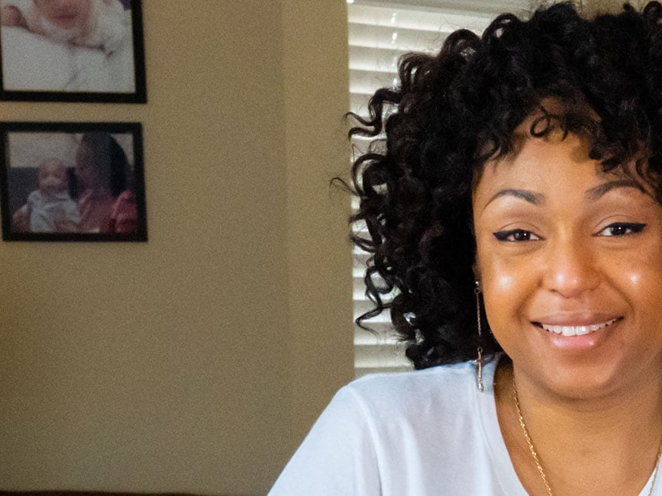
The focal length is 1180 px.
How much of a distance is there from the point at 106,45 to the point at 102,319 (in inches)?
30.7

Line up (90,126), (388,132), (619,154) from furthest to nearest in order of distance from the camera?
(90,126) > (388,132) > (619,154)

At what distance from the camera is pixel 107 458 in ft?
11.2

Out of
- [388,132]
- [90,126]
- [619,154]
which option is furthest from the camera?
[90,126]

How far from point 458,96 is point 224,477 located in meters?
2.15

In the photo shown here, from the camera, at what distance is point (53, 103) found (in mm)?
3241

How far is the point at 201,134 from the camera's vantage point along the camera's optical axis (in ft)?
10.8

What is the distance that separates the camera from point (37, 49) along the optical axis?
323 centimetres

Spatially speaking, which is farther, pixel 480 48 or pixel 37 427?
pixel 37 427

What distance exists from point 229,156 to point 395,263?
1691mm

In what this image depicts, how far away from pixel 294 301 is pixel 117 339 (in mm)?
538

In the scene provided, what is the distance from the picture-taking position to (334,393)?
331 cm

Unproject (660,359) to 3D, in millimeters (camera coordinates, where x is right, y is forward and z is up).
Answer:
(428, 1558, -145)

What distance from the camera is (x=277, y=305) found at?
10.9ft

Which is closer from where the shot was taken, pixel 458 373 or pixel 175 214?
pixel 458 373

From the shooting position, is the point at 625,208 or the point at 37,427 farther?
the point at 37,427

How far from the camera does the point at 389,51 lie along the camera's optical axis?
3290 millimetres

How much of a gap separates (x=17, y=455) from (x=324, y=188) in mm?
1189

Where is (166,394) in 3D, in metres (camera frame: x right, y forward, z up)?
(-0.48, 3.40, -0.43)

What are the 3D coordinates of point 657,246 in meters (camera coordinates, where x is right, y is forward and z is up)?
(0.38, 1.41, 0.00)

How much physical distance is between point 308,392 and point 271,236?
45 cm

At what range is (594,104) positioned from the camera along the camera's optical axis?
142cm

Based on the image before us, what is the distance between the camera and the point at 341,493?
4.90 ft
